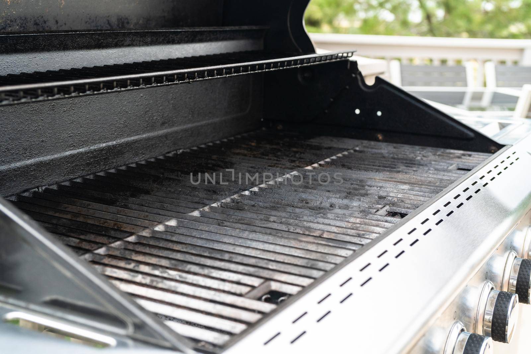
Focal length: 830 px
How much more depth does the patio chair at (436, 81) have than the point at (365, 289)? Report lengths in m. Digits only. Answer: 3.49
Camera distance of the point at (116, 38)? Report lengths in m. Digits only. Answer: 2.04
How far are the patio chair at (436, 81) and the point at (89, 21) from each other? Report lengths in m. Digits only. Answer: 3.24
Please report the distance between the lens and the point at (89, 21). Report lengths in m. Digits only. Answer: 2.05
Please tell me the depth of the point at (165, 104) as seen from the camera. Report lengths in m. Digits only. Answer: 2.22
